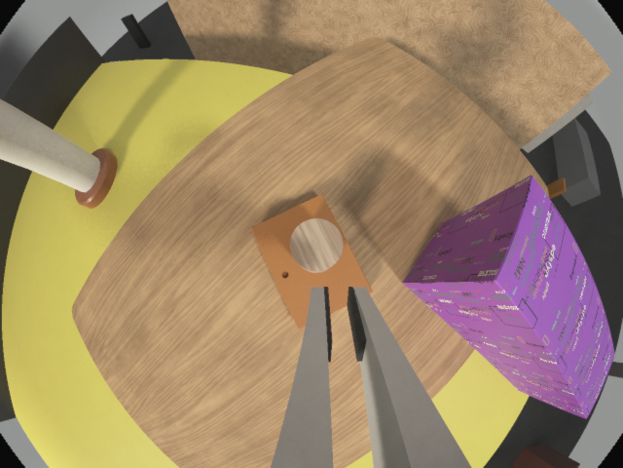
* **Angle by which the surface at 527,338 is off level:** 90 deg
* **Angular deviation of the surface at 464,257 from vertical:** 0 deg
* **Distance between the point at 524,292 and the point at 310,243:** 129 millimeters
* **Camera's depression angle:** 79 deg
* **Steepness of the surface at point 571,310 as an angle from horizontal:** 0 deg
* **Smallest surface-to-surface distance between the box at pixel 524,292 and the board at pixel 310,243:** 32 millimeters
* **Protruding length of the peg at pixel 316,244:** 43 millimeters
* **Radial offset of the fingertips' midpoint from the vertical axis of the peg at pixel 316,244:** 32 millimeters
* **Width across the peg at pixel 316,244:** 34 millimeters
